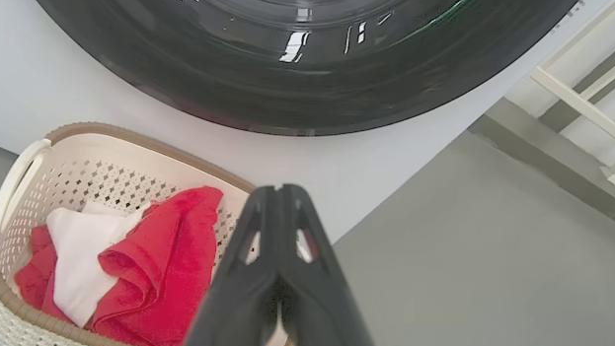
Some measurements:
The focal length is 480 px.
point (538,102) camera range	71.2 in
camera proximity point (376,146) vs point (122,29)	point (122,29)
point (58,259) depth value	18.8 in
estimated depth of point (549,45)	18.8 in
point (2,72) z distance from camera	19.5 in
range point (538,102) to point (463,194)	29.9 in
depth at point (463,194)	50.5 in
